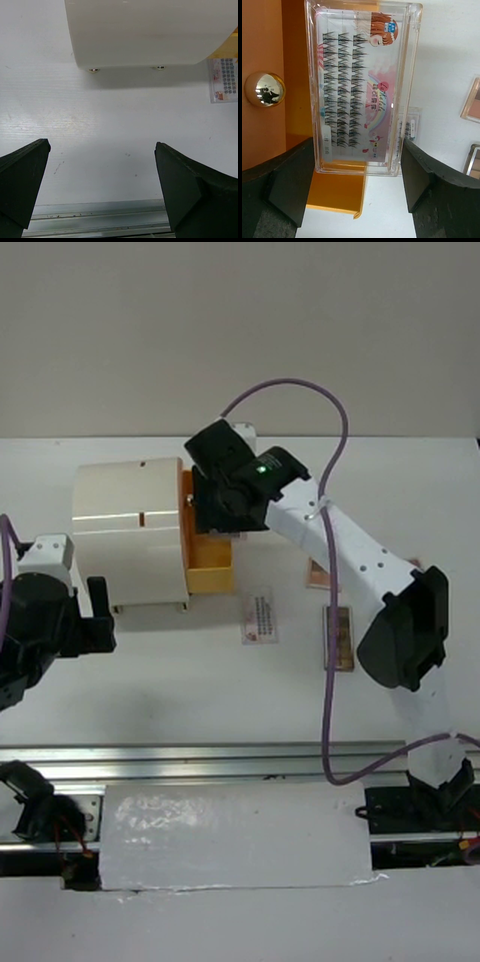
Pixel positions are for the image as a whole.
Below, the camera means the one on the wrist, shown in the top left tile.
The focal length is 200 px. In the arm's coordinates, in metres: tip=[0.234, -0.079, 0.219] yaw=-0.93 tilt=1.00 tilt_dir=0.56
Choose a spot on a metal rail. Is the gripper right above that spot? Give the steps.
Metal rail: at (98, 222)
Going straight down, the gripper lands at: (91, 145)
Gap right in the picture ≈ 0.014 m
Gap up in the picture ≈ -0.137 m
Picture right, in the arm's axes = (cos(yaw), sin(yaw)) = (cos(-0.93), sin(-0.93)) = (0.598, -0.802)
Picture up, in the arm's axes = (-sin(yaw), cos(yaw)) = (0.802, 0.598)
Move = gap right × picture right + gap up × picture up = 0.014 × (0.598, -0.802) + (-0.137) × (0.802, 0.598) = (-0.102, -0.093) m
New position = tip + move = (0.234, -0.079) + (-0.102, -0.093) = (0.132, -0.172) m
Distance to move = √((-0.102)² + (-0.093)²) = 0.138 m
Lined up (within 0.02 m)? 0.138 ≥ 0.02, so no
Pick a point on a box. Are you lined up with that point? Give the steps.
Box: at (158, 31)
Going straight down, the gripper lands at: (91, 145)
Gap right in the picture ≈ 0.058 m
Gap up in the picture ≈ 0.111 m
Picture right, in the arm's axes = (cos(yaw), sin(yaw)) = (cos(-0.93), sin(-0.93)) = (0.598, -0.802)
Picture up, in the arm's axes = (-sin(yaw), cos(yaw)) = (0.802, 0.598)
Move = gap right × picture right + gap up × picture up = 0.058 × (0.598, -0.802) + 0.111 × (0.802, 0.598) = (0.124, 0.020) m
New position = tip + move = (0.234, -0.079) + (0.124, 0.020) = (0.358, -0.059) m
Distance to move = √(0.124² + 0.020²) = 0.126 m
Lined up (within 0.02 m)? 0.126 ≥ 0.02, so no
